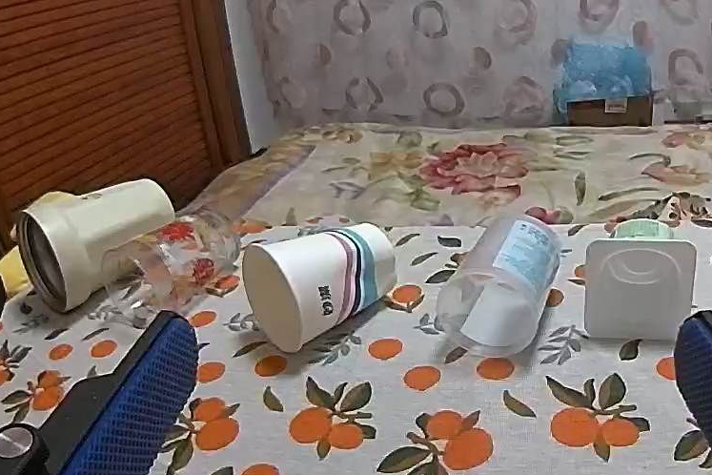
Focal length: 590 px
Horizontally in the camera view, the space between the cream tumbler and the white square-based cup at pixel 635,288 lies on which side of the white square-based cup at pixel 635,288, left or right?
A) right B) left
B)
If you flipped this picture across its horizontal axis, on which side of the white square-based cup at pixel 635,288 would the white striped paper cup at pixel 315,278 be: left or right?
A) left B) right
A)
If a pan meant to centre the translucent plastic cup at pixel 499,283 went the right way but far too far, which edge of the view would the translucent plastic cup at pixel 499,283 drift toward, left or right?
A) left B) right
A)
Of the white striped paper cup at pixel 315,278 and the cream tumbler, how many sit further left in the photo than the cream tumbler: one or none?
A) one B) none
B)
